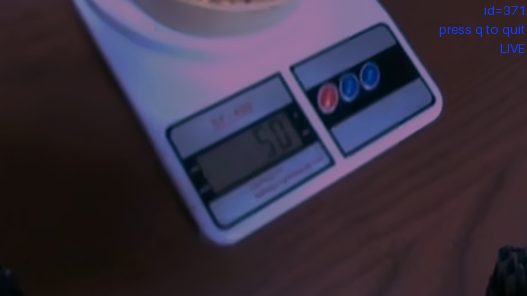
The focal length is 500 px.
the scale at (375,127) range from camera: 26.3 centimetres.
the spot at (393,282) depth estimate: 25.2 centimetres.
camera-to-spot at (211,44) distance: 24.2 centimetres.
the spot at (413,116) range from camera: 27.0 centimetres.
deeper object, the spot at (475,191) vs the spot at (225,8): The spot at (475,191).
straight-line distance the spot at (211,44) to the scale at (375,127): 9.6 centimetres.
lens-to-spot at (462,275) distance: 26.0 centimetres.
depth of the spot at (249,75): 25.4 centimetres.
